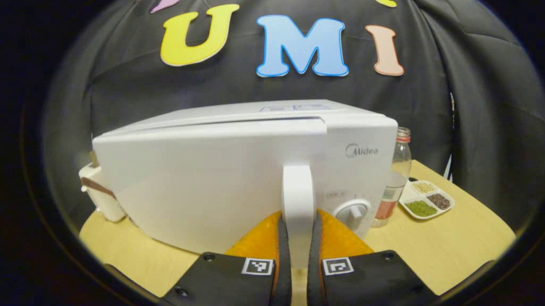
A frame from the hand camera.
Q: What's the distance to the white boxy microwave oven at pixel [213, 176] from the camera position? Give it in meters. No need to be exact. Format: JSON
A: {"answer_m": 0.15}
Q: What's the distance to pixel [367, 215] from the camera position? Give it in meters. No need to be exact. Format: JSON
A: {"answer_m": 0.17}
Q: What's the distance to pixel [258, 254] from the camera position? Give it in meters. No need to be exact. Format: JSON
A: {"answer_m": 0.08}
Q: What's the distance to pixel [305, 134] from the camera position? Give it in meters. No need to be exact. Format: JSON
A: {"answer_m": 0.13}
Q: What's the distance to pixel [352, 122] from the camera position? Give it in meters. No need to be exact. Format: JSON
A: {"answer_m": 0.13}
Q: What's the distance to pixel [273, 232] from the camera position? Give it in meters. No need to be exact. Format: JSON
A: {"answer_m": 0.11}
